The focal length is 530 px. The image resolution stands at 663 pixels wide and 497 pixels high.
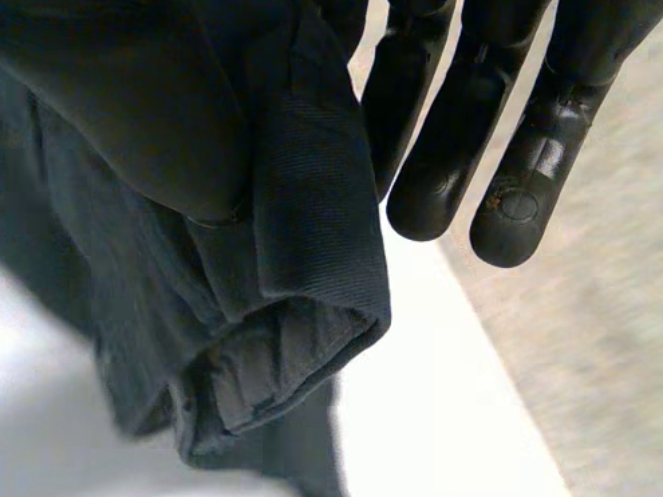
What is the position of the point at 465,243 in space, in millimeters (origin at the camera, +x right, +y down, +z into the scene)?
(189, -7, 740)

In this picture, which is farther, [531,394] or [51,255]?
[531,394]

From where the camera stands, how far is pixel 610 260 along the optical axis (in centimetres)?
63.9

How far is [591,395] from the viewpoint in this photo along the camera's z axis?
2.187ft

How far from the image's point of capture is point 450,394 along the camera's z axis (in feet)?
1.922

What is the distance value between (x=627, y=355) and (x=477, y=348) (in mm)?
181

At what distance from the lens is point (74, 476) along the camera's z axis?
27.0 centimetres

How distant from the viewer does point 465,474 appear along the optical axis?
530 mm

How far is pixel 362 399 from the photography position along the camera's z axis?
46.7 cm

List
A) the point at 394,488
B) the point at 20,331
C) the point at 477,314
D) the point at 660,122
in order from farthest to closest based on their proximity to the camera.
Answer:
1. the point at 477,314
2. the point at 660,122
3. the point at 394,488
4. the point at 20,331

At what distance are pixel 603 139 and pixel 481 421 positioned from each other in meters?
0.368

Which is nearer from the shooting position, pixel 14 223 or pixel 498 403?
pixel 14 223

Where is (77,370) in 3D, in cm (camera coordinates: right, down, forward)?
(-14.2, 6.8, 29.7)

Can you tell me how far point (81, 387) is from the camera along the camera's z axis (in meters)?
0.294

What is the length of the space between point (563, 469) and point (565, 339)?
180 mm

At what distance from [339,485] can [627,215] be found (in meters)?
0.472

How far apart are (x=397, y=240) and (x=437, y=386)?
7.55 inches

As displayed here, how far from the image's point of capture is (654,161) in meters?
0.602

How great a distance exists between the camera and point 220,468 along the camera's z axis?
329 millimetres

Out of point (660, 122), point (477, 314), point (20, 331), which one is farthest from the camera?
point (477, 314)

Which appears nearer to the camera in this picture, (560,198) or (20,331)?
(20,331)

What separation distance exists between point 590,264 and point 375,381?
34.0 cm

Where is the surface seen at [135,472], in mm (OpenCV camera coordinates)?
(-108, 124, 293)
